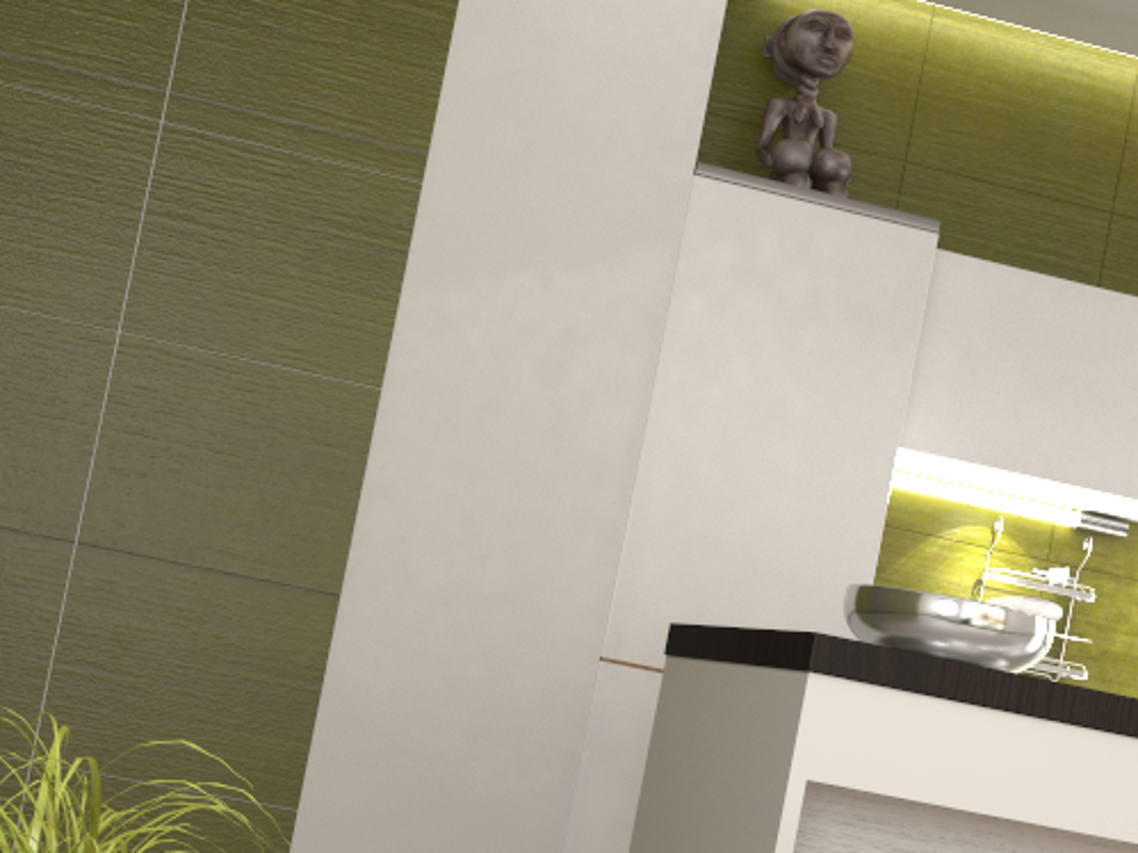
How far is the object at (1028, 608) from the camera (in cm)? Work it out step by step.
Opposite edges: (994, 597), (1060, 619)
Actual size ≈ 15.9 cm
Apparent size = √((1060 - 994)² + (619 - 597)²) = 70 px
Focal length ≈ 2020 px
Distance from the camera = focal length · actual size / apparent size = 2020 · 15.9 / 70 = 458.8 cm
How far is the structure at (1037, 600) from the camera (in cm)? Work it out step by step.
Opposite edges: (1075, 526), (1074, 682)
Actual size ≈ 35.7 cm
Apparent size = √((1075 - 1074)² + (682 - 526)²) = 156 px
Distance from the camera = focal length · actual size / apparent size = 2020 · 35.7 / 156 = 462.3 cm
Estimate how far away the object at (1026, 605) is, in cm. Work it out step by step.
Opposite edges: (994, 597), (1061, 611)
Actual size ≈ 15.7 cm
Apparent size = √((1061 - 994)² + (611 - 597)²) = 68 px
Distance from the camera = focal length · actual size / apparent size = 2020 · 15.7 / 68 = 466.4 cm
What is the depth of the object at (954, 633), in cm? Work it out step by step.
Opposite edges: (847, 621), (1054, 634)
Actual size ≈ 31.6 cm
Apparent size = √((1054 - 847)² + (634 - 621)²) = 207 px
Distance from the camera = focal length · actual size / apparent size = 2020 · 31.6 / 207 = 308.4 cm
